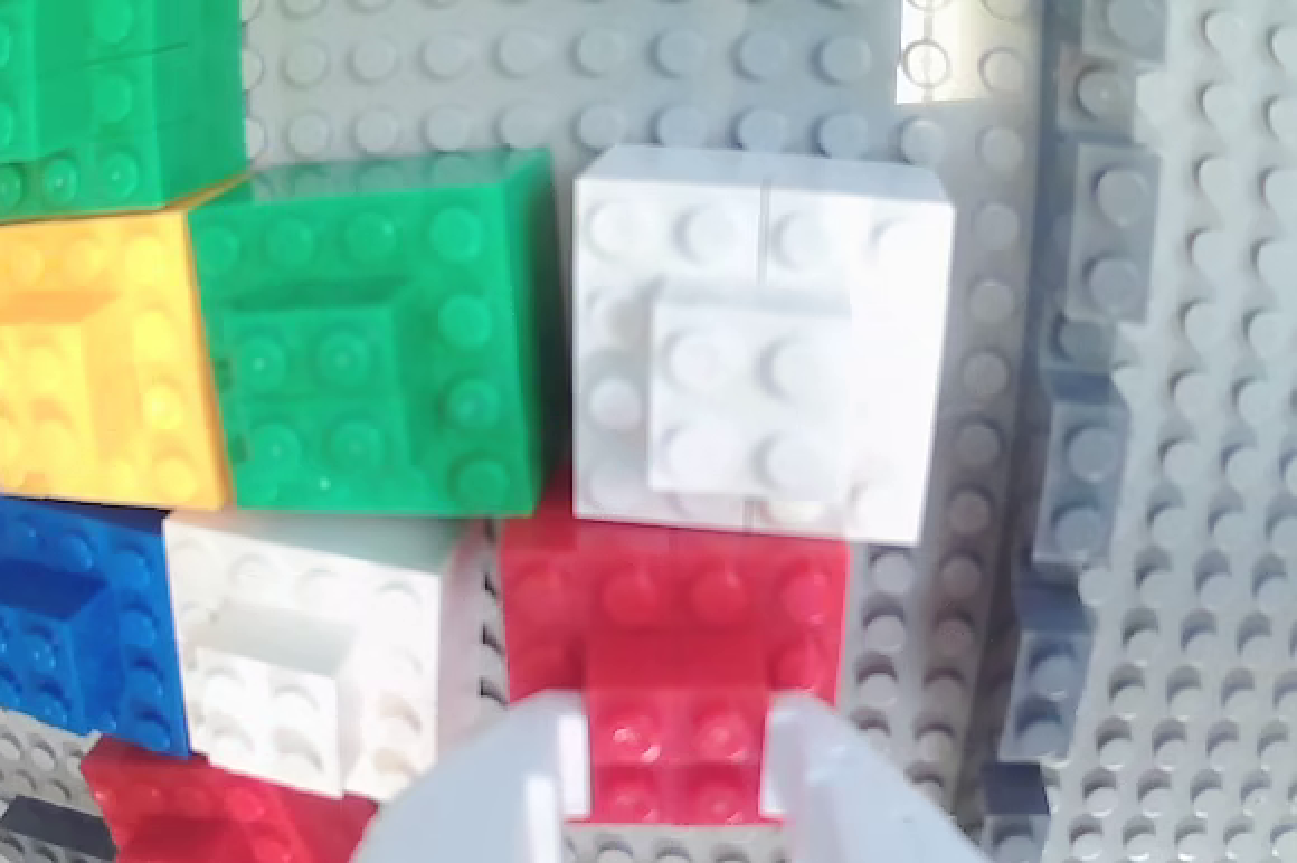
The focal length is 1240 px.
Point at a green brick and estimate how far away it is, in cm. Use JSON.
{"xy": [381, 296], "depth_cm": 10.6}
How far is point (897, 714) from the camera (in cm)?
14.8
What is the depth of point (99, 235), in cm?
11.1
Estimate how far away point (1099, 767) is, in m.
0.15
